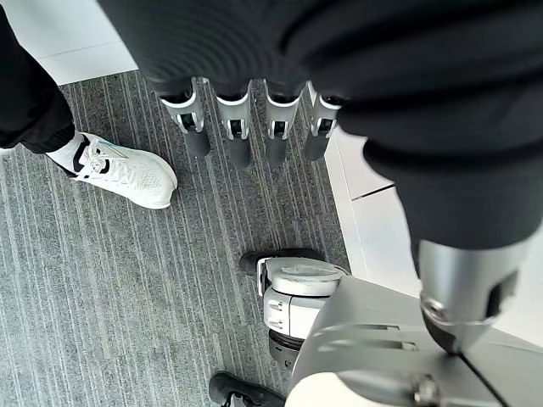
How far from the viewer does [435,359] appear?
0.091m

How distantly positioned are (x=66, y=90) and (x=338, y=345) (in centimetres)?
80.2

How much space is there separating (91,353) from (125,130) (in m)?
0.511

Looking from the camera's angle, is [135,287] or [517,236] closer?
[517,236]

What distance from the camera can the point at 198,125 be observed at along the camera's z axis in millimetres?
151

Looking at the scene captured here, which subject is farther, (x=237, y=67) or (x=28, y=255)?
(x=28, y=255)

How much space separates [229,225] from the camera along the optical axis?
2.020 feet

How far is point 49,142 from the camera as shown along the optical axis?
0.398 m

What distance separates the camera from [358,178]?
1.577 ft

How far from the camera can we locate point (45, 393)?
586 millimetres

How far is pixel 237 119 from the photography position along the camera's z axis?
6.17 inches

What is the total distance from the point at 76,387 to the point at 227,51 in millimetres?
801

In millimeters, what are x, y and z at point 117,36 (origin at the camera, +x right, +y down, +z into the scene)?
(-311, -355, 518)

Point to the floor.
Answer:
(101, 279)

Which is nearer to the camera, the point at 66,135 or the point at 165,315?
the point at 66,135

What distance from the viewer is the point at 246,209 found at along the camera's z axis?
61.9 centimetres

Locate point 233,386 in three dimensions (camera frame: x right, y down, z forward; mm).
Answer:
(-93, 359, 571)

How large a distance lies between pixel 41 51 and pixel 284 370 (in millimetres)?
827
